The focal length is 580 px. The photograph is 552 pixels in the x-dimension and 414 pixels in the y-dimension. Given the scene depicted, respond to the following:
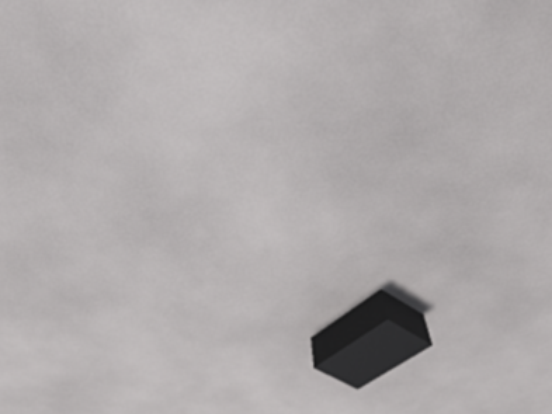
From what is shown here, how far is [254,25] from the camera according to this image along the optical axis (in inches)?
6.46

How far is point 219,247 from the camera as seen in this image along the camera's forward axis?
0.730 feet

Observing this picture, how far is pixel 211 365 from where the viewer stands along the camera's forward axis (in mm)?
275

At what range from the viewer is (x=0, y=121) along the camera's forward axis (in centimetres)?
18.1

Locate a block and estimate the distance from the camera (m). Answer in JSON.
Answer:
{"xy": [370, 340], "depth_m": 0.238}

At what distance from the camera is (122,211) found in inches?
8.21

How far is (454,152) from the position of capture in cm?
19.7

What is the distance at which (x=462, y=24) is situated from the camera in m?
0.167
